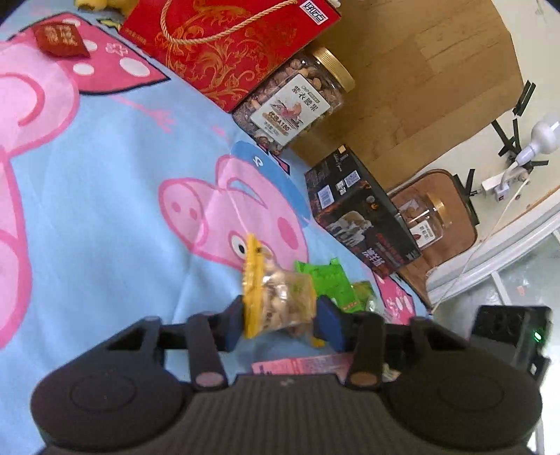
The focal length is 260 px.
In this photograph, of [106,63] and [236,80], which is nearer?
[106,63]

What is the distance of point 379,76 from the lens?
0.37 metres

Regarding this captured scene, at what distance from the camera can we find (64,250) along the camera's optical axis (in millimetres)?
89

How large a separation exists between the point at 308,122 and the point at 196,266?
0.25 meters

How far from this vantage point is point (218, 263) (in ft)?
0.54

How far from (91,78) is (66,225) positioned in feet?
0.47

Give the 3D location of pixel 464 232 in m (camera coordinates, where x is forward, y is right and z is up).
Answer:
(0.624, 0.511, 0.023)

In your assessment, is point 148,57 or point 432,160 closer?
point 148,57

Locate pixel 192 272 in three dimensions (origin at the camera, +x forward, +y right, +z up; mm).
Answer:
(145, -55, -19)

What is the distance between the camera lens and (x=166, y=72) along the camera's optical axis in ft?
0.77

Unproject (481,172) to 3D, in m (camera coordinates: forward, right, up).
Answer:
(0.495, 0.483, 0.169)

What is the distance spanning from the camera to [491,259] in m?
0.63

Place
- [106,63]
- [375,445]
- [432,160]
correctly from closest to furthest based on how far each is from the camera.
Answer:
1. [375,445]
2. [106,63]
3. [432,160]

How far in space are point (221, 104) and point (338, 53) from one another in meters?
0.22

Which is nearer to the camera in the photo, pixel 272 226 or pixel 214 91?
pixel 272 226

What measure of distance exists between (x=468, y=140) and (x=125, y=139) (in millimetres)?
616

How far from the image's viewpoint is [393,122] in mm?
436

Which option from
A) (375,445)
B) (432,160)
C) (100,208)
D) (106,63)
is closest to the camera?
(375,445)

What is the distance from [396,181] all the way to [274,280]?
1.599 feet

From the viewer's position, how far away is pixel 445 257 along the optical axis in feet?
2.31

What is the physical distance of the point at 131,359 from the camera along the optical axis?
60 millimetres

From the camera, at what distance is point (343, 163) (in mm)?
339
